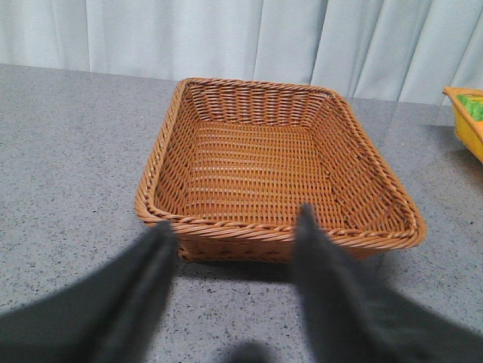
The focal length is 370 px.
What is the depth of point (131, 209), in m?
0.39
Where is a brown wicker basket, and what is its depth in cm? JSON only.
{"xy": [247, 150], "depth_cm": 50.2}
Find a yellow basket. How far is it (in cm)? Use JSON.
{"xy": [469, 130], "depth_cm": 53.0}
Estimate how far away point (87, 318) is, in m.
0.07
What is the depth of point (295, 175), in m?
0.46
